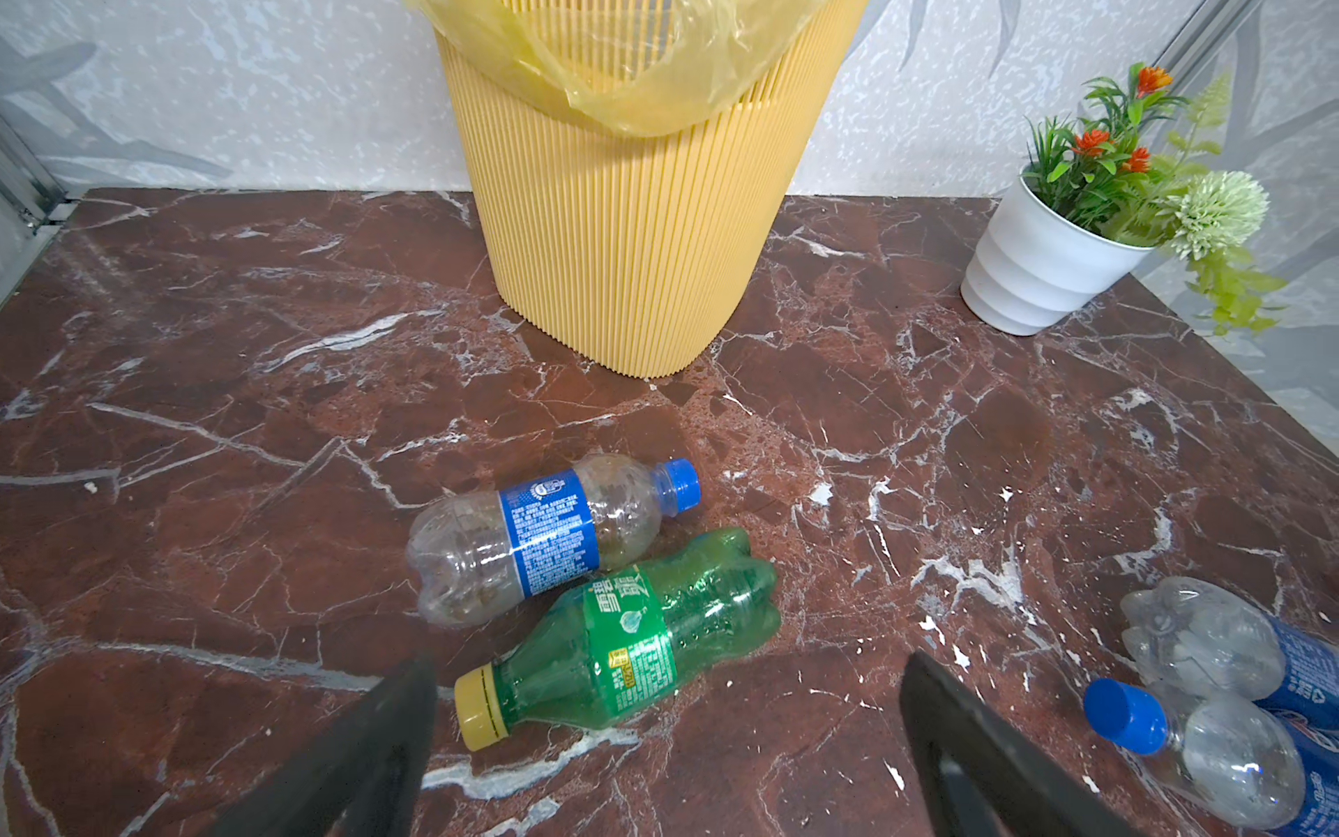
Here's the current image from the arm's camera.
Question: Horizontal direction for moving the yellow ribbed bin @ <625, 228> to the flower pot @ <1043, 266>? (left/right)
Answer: Right.

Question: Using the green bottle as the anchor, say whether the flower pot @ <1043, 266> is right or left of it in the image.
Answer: Right.

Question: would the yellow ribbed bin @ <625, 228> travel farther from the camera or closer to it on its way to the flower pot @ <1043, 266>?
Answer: Farther.

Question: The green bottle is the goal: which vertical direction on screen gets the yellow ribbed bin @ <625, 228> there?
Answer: Down.

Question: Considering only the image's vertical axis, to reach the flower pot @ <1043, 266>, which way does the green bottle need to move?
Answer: Up.

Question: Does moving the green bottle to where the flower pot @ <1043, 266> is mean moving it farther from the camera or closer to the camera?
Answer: Farther.

